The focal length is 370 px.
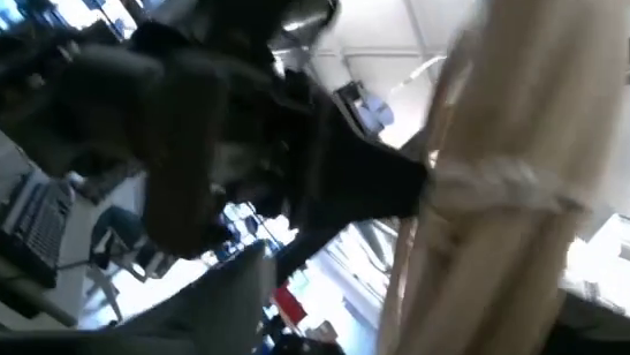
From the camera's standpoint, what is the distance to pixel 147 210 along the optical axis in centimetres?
10.9

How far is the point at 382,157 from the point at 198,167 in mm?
83

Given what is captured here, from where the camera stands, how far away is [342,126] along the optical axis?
15.9cm

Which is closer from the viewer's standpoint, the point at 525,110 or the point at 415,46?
the point at 525,110

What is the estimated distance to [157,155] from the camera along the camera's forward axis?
105 mm

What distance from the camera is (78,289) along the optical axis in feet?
2.62

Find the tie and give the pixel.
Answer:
(491, 188)

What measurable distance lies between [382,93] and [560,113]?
4073 millimetres

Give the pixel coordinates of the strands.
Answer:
[445, 319]

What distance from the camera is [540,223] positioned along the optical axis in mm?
67

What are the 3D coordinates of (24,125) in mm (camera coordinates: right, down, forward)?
(-137, -25, 178)

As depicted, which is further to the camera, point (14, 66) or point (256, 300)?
point (14, 66)

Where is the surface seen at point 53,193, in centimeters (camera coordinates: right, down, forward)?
(-66.4, 4.0, 94.9)

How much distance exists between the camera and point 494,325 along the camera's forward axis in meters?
0.07

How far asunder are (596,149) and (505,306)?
0.03m

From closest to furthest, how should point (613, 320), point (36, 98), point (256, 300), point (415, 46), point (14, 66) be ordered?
point (613, 320) < point (256, 300) < point (36, 98) < point (14, 66) < point (415, 46)

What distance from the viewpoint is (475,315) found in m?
0.07

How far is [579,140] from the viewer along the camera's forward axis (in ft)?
0.23
